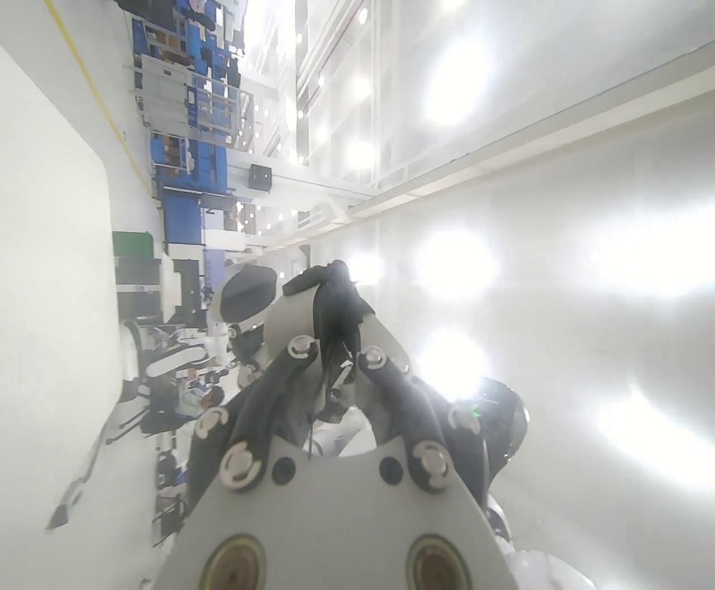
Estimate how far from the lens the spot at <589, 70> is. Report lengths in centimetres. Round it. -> 167 centimetres
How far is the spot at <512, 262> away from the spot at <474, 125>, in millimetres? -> 1404 millimetres
